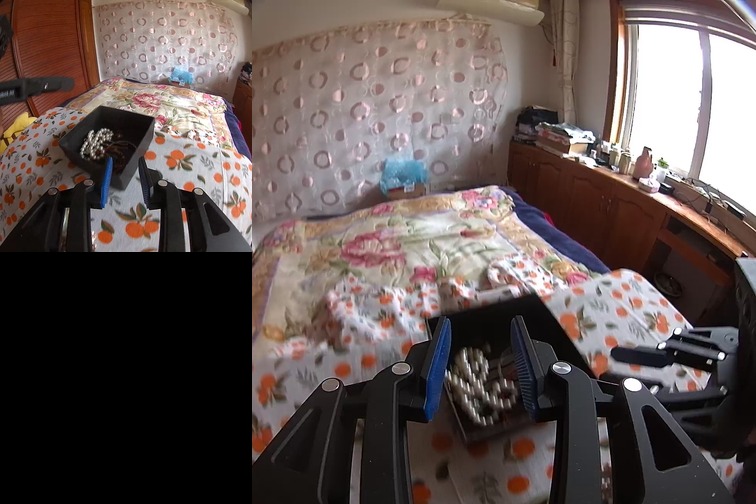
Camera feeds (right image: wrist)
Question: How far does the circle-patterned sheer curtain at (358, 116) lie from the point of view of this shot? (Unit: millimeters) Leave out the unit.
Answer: 1288

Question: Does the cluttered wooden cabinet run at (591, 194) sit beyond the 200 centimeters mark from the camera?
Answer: no

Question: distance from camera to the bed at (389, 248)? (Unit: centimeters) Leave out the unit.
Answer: 86.7

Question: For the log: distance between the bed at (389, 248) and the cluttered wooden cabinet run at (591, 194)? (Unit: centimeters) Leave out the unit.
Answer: 123.5

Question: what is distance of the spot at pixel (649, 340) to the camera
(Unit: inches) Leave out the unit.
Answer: 11.3

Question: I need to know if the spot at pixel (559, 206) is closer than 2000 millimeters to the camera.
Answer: yes

